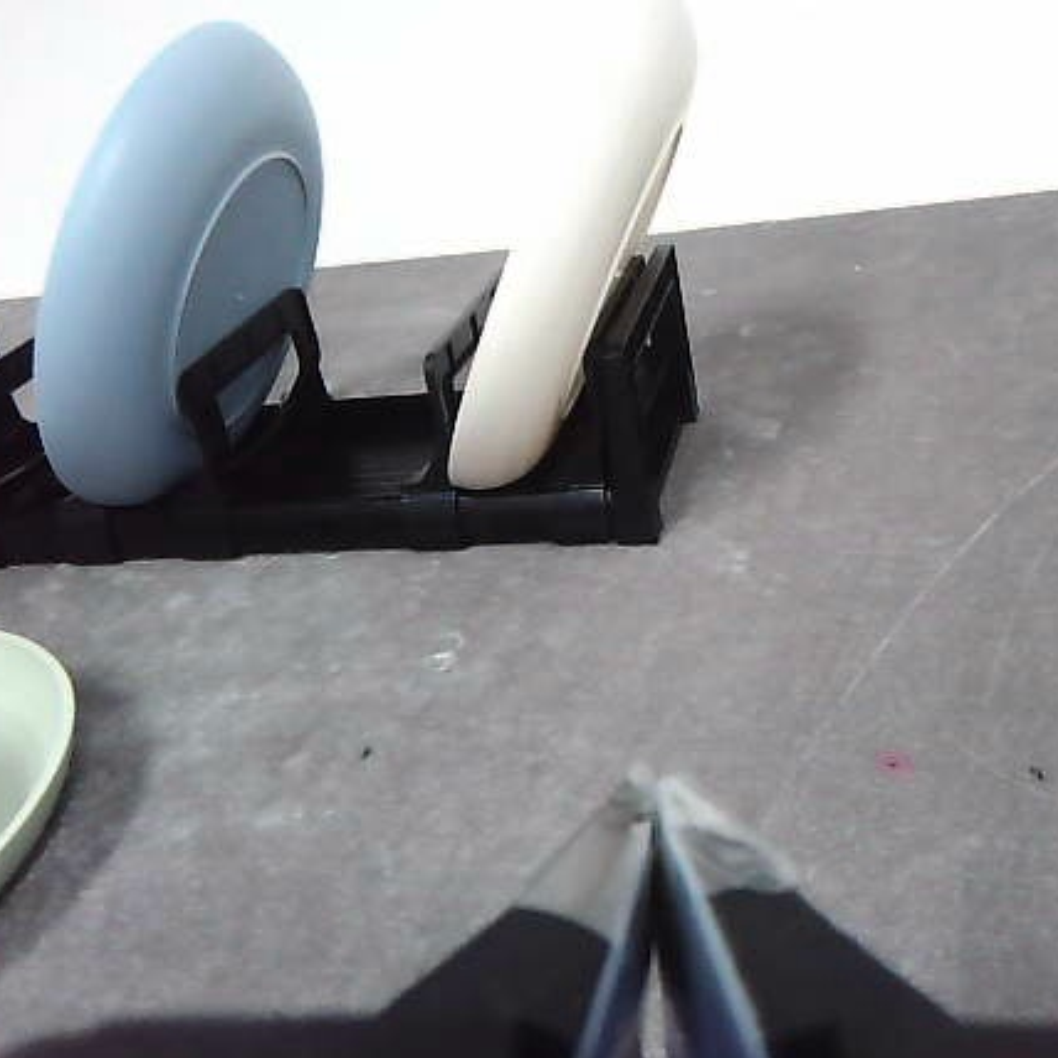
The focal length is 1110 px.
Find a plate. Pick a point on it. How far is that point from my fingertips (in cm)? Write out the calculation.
Where the fingertips would meet: pixel (656, 804), depth ≈ 13.4 cm
Plate: pixel (189, 223), depth ≈ 38.5 cm
Forward = object depth - fingertip depth = 38.5 - 13.4 = 25.1 cm
Right of the fingertips ≈ -16.1 cm
Down from the fingertips ≈ -15.2 cm
Straight-line distance = √(forward² + right² + down²) = √(25.1² + (-16.1)² + (-15.2)²) = 33.5 cm
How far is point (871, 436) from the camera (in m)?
0.47
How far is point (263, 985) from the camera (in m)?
0.27
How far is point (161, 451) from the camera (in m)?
0.44
